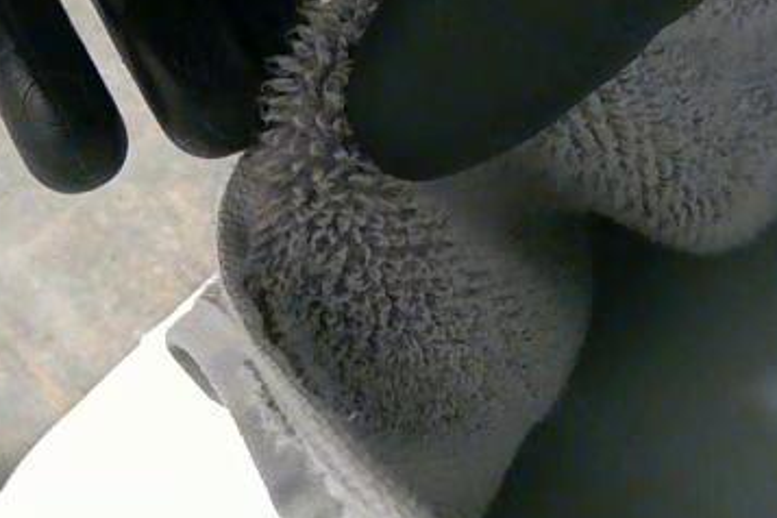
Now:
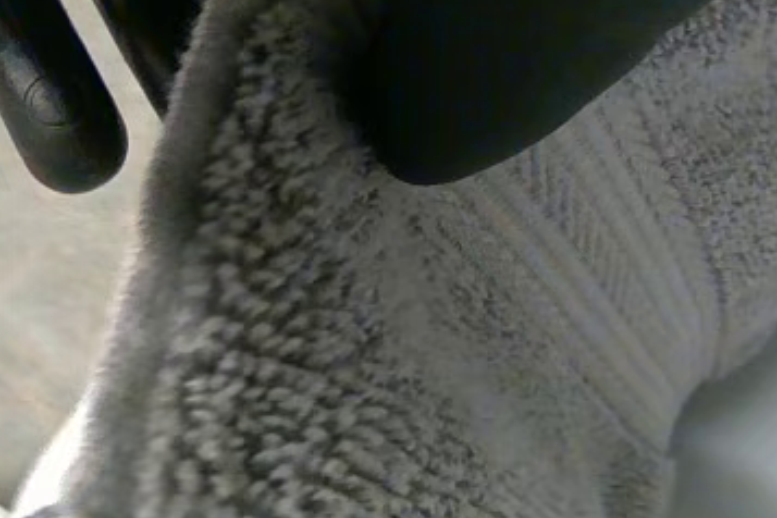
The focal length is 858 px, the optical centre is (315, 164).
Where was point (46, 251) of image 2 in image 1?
[79, 216]
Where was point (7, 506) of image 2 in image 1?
out of view
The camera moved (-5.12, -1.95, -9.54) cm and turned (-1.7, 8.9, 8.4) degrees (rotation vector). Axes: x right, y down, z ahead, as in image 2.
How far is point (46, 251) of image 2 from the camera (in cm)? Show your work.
Same point in image 1: (79, 216)
Lens distortion: small
Without the rotation = (79, 216) rotated by (1.7, -8.9, -8.4) degrees = (-62, 239)
Shift in x = -62 - 46 = -108 px
Pixels from centre = -62 - 315 = -377 px
Depth = (focal length * move right - pixels from centre * move ahead) / shift = (858 * (-5.12) - (-377) * (-9.54)) / (-108) = (-4392.96 - 3596.58) / (-108) = -7989.54 / (-108) = 74.0 cm
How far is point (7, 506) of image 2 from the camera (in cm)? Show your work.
Same point in image 1: out of view, so can't triangulate
Estimated depth: about 76.1 cm
